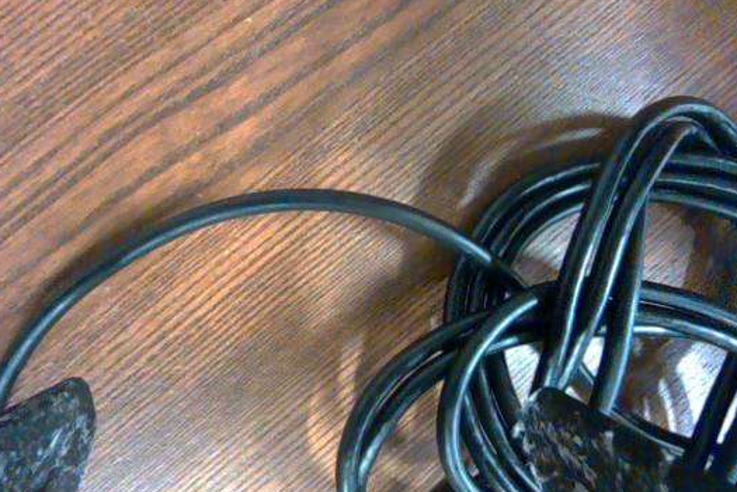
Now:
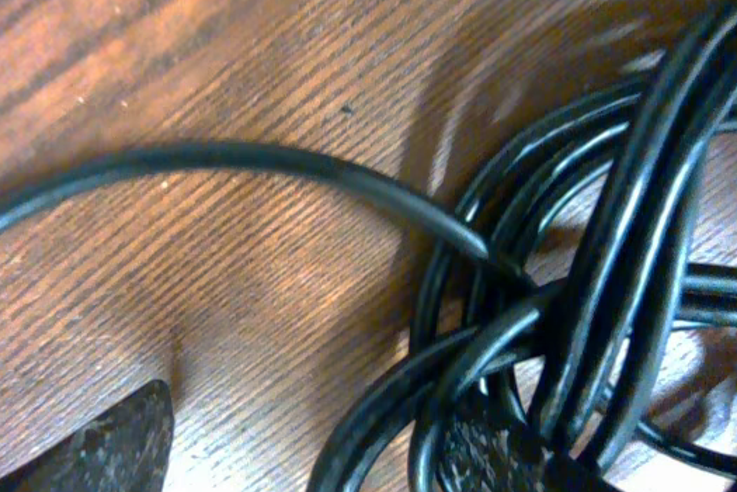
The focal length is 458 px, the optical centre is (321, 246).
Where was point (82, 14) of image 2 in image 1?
[173, 136]
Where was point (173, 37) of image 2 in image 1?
[235, 150]
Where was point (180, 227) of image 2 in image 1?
[237, 282]
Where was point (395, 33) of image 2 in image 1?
[387, 145]
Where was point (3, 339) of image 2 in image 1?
[100, 370]
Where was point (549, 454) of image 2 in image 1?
on the gripper
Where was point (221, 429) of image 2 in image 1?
[263, 439]
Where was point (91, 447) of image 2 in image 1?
on the gripper
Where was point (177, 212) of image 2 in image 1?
[235, 272]
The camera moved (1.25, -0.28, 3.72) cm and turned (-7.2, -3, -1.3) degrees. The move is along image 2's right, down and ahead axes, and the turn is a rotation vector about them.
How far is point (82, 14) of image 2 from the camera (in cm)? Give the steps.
Match in image 1: (173, 136)
Lens distortion: small
Without the rotation = (173, 136) rotated by (7.2, 3, 1.3) degrees = (197, 72)
Disparity in x = 197 - 82 = 115 px
Pixels from centre = 197 - 321 = -124 px
Depth = (focal length · move right - pixels from centre · move ahead) / disparity = (458 · 1.25 - (-124) · 3.72) / 115 = (572.5 - (-461.28)) / 115 = 1033.78 / 115 = 9.0 cm
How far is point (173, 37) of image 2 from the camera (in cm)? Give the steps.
Match in image 1: (235, 150)
Lens distortion: small
Without the rotation = (235, 150) rotated by (7.2, 3, 1.3) degrees = (260, 87)
Disparity in x = 260 - 173 = 87 px
Pixels from centre = 260 - 321 = -61 px
Depth = (focal length · move right - pixels from centre · move ahead) / disparity = (458 · 1.25 - (-61) · 3.72) / 87 = (572.5 - (-226.92)) / 87 = 799.42 / 87 = 9.2 cm
